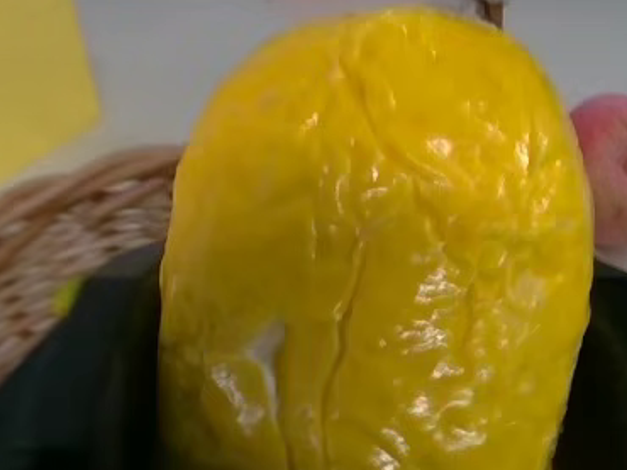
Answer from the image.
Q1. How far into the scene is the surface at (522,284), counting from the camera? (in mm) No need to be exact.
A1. ~66mm.

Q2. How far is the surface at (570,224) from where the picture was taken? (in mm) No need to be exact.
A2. ~68mm.

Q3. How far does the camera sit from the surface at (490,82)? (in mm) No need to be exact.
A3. ~69mm.

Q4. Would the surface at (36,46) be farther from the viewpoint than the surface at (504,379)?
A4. Yes.

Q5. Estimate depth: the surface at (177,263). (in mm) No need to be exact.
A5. ~69mm.

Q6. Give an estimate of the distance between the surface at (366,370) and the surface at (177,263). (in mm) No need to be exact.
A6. ~22mm.

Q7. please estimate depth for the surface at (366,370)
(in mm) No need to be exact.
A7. ~62mm.

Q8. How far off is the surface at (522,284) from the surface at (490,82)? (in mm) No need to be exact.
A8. ~21mm.

